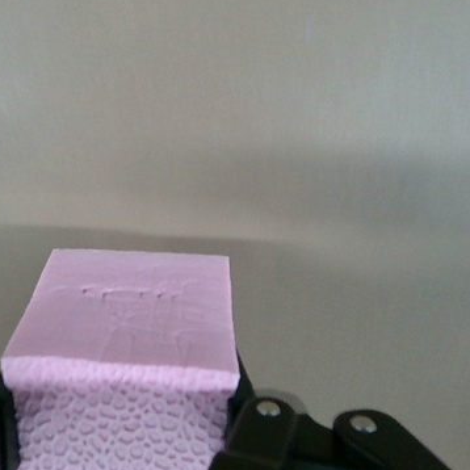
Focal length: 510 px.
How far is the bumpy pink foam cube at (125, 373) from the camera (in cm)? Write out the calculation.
Real size ≈ 5.4 cm
Opposite edges: (3, 373), (238, 373)
Size in the image = 238 − 3 = 235 px
Distance = focal length × real size / size in the image = 510 × 5.4 / 235 = 11.7 cm
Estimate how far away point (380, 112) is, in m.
0.234
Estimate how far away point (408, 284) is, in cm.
24.4
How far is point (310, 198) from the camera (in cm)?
23.8
